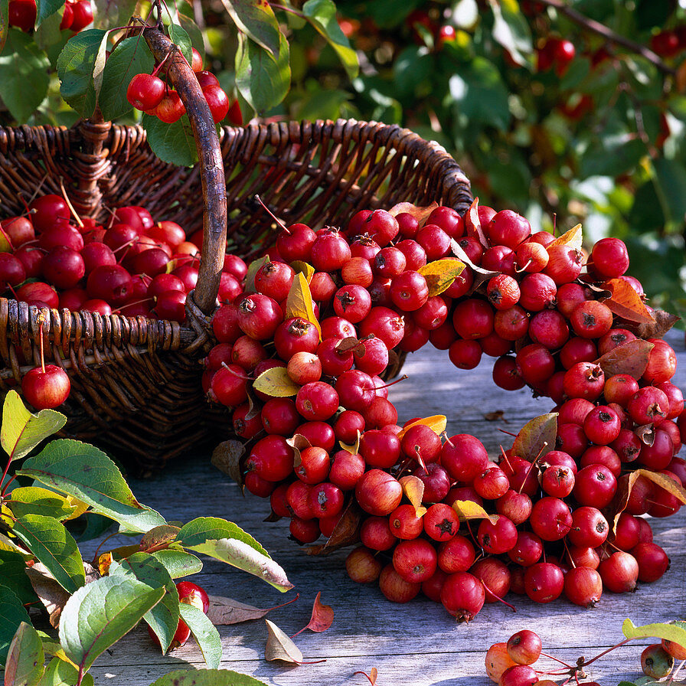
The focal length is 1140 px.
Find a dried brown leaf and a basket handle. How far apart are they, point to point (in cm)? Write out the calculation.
Dried brown leaf: at (236, 610), depth ≈ 67.5 cm
Basket handle: at (207, 166), depth ≈ 72.2 cm
Difference across the image ≈ 27.1 cm
Depth difference = 72.2 − 67.5 = 4.7 cm
Total distance = √(difference across the image² + depth difference²) = √(27.1² + 4.7²) = 27.5 cm
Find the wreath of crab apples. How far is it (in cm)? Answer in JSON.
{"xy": [426, 470], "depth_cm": 66.7}
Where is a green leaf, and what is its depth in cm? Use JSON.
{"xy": [90, 482], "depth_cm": 63.3}
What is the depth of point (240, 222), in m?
0.953
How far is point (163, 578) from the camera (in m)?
0.621
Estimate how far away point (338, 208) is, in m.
0.936
